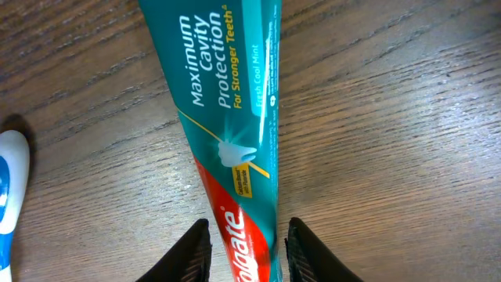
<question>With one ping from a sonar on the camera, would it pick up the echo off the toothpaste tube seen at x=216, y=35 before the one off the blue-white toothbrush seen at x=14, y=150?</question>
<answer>Yes</answer>
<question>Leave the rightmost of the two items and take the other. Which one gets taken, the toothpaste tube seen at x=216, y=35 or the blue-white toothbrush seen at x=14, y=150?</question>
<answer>The blue-white toothbrush</answer>
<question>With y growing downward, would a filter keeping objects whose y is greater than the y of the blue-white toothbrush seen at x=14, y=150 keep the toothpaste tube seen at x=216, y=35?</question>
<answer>No</answer>
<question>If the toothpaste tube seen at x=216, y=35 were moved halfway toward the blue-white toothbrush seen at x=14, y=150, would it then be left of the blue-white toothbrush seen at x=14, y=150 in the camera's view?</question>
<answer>No</answer>
